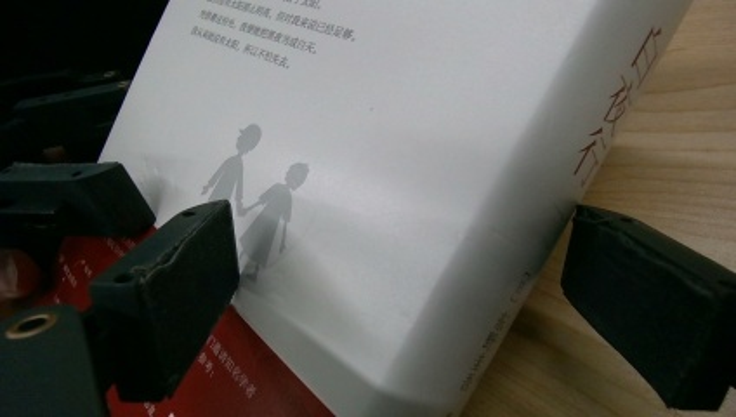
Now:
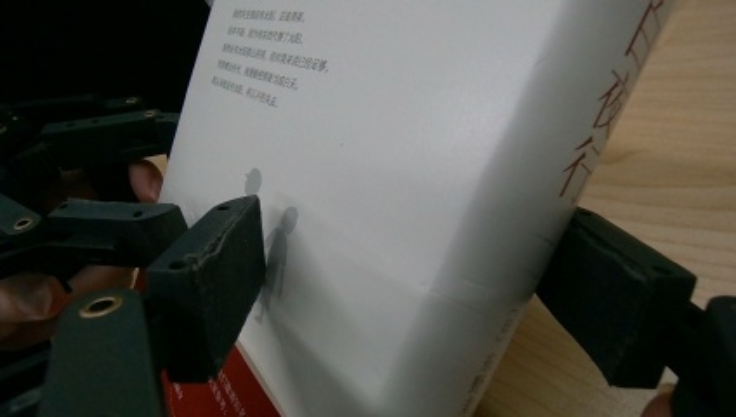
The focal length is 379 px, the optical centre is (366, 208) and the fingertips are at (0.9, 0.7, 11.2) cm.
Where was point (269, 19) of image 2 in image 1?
out of view
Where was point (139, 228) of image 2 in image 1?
[79, 189]
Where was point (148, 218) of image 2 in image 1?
[87, 177]
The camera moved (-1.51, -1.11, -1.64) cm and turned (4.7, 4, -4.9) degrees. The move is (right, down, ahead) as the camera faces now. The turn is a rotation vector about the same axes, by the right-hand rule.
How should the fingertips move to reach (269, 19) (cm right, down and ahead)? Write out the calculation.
In image 1: out of view, so can't triangulate
Depth by eye ≈ 11.4 cm
Right of the camera = (x - centre x) * depth / focal length = (269 - 366) * 11.4 / 379 = -2.9 cm
Down from the camera = (y - centre y) * depth / focal length = (19 - 208) * 11.4 / 379 = -5.7 cm
From the fingertips = (right, down, depth) - fingertips = (-2.9, -5.7, 11.4) - (0.9, 0.7, 11.2) = (-3.8, -6.4, 0.2) cm
Would the fingertips close on that exact spot? no
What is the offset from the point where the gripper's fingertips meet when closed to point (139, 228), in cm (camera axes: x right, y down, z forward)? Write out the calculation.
In image 1: (79, 189)
Lens distortion: small
Without the rotation = (79, 189) rotated by (-4.7, -4, 4.9) degrees = (38, 193)
Disparity in x = 38 - 139 = -101 px
Pixels from centre = 38 - 366 = -328 px
Depth = (focal length * move right - pixels from centre * move ahead) / disparity = (379 * (-1.51) - (-328) * (-1.64)) / (-101) = (-572.29 - 537.92) / (-101) = -1110.21 / (-101) = 11.0 cm
Right of the camera = (x - centre x) * depth / focal length = (139 - 366) * 11.0 / 379 = -6.6 cm
Down from the camera = (y - centre y) * depth / focal length = (228 - 208) * 11.0 / 379 = 0.6 cm
From the fingertips = (right, down, depth) - fingertips = (-6.6, 0.6, 11.0) - (0.9, 0.7, 11.2) = (-7.5, -0.1, -0.2) cm
Would the fingertips close on that exact spot? no
